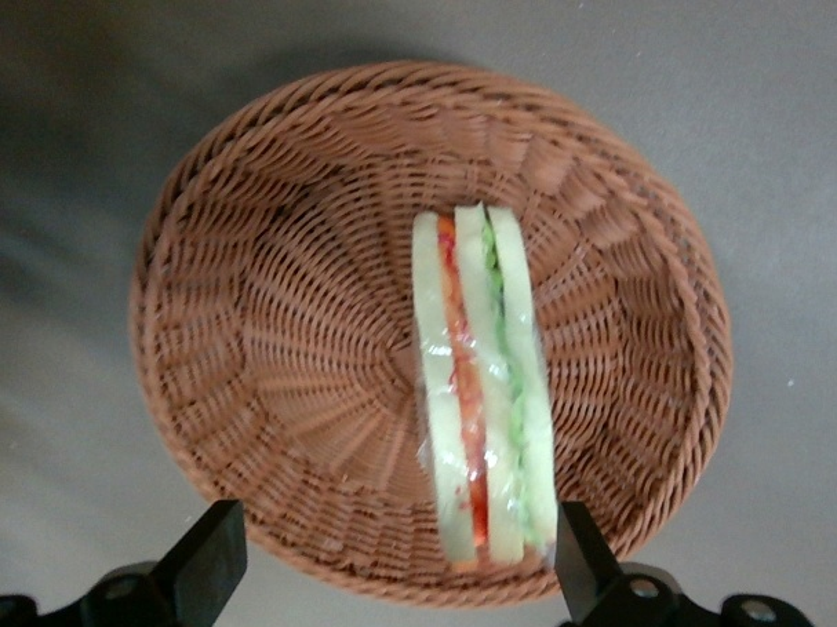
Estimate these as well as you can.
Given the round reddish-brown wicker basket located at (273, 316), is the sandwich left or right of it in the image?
right
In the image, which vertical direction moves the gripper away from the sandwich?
down
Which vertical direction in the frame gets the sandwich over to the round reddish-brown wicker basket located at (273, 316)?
up
